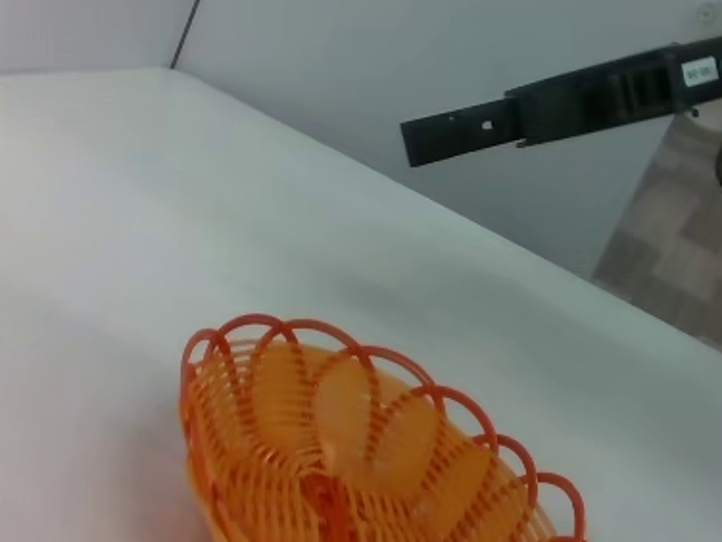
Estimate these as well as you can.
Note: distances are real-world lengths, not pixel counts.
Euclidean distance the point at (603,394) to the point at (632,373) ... 0.061 m.
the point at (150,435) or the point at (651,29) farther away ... The point at (651,29).
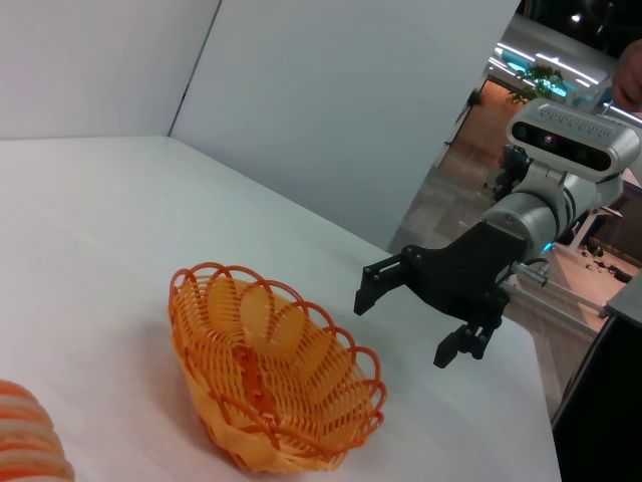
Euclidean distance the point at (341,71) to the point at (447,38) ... 0.144 m.
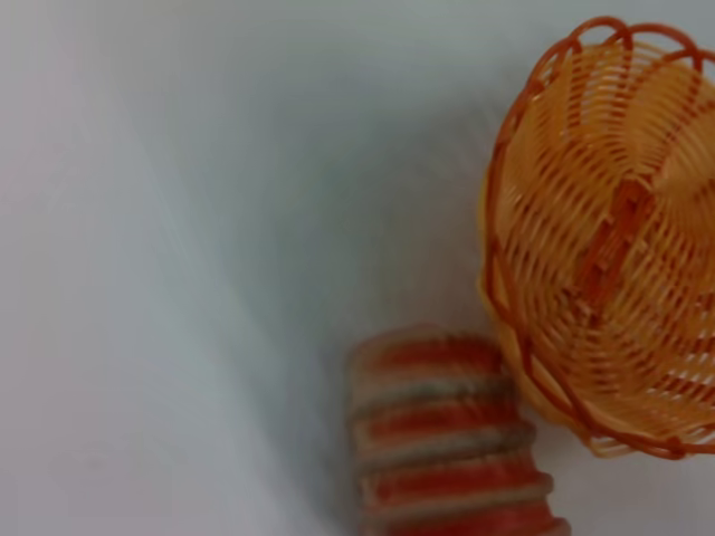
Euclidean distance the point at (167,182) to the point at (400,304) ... 0.093 m.
